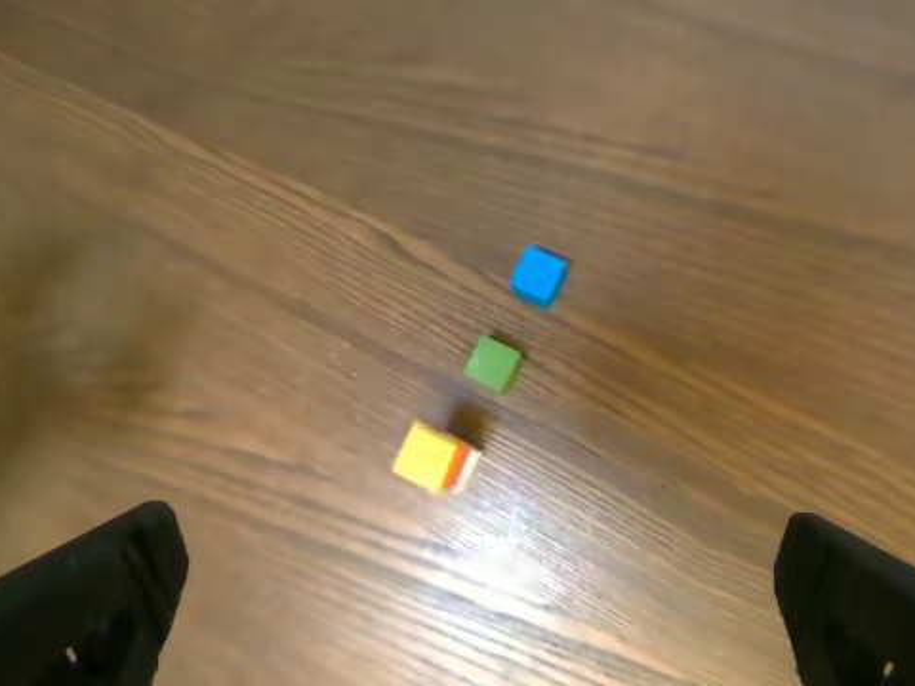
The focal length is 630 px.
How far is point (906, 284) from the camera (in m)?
0.363
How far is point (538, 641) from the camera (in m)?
0.360
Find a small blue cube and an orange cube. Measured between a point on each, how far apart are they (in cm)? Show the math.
Small blue cube: pixel (540, 275), depth ~ 37.1 cm
Orange cube: pixel (437, 460), depth ~ 31.8 cm
Gap in the image plane ~ 11.6 cm
Depth gap = 37.1 - 31.8 = 5.3 cm
Distance = sqrt(gap in the image plane**2 + depth gap**2) = sqrt(11.6**2 + 5.3**2) = 12.8 cm
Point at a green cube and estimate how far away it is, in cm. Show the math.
Pixel: (492, 364)
Opposite edges: (474, 355), (514, 375)
Apparent span = sqrt((514 - 474)**2 + (375 - 355)**2) = 45 px
Actual span ~ 2.7 cm
Depth = focal length * actual span / apparent span = 630 * 2.7 / 45 = 37.8 cm
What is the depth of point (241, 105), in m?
0.451
